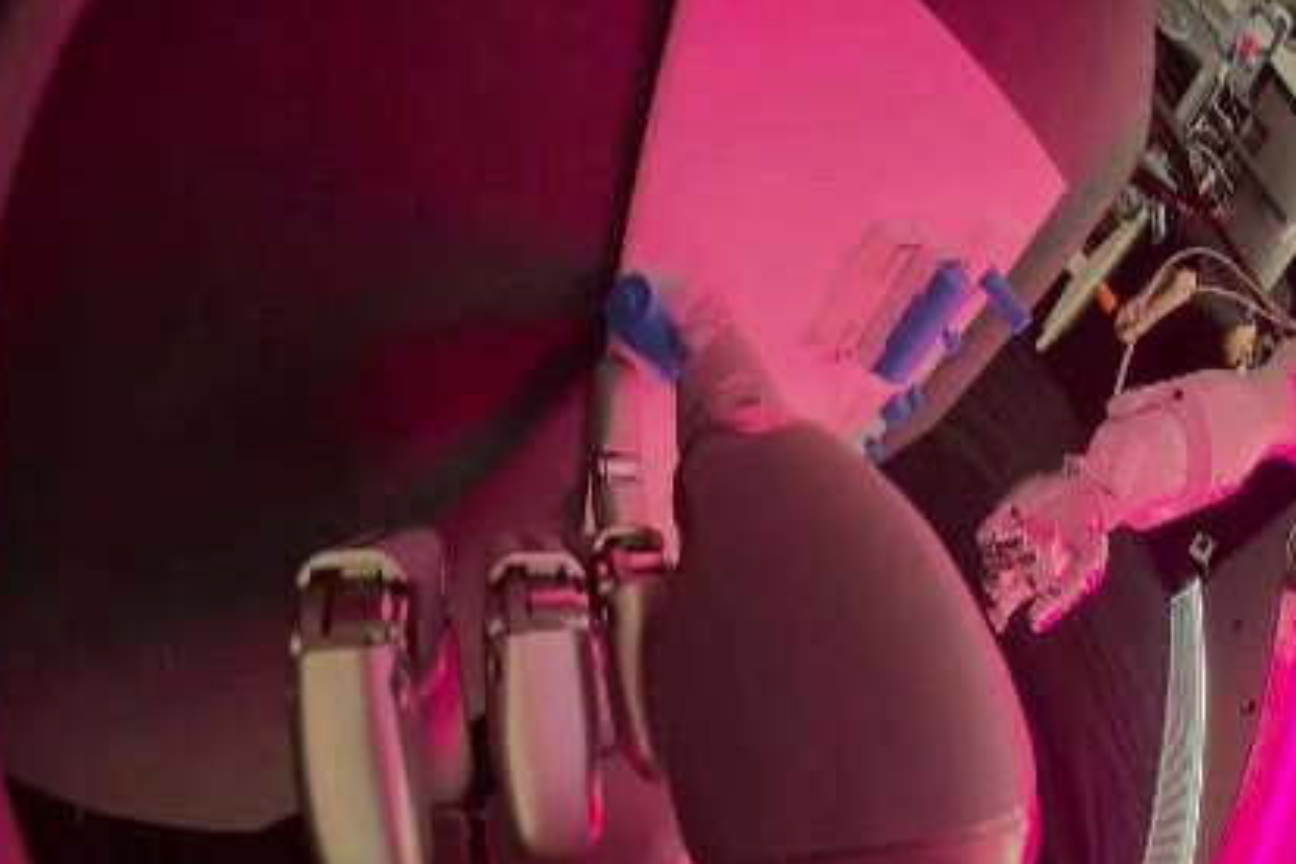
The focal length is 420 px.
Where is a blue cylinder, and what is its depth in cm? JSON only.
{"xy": [946, 289], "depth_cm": 17.0}
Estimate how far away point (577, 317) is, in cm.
11.2
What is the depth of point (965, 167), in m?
0.154
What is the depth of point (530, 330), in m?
0.104
